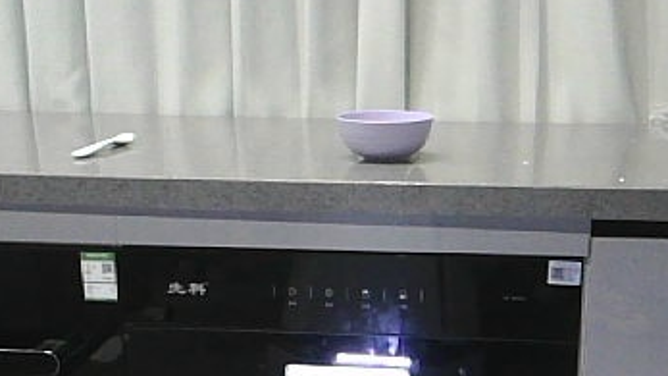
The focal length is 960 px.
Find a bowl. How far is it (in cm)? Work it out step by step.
Pixel: (385, 135)
Edges: (341, 135), (426, 135)
Size in pixels = 426 - 341 = 85 px
Physical size ≈ 11.1 cm
Depth = focal length · physical size / size in pixels = 960 · 11.1 / 85 = 125.4 cm
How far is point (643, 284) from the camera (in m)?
1.157
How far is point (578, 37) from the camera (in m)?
1.693
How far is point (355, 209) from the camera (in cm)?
114.9
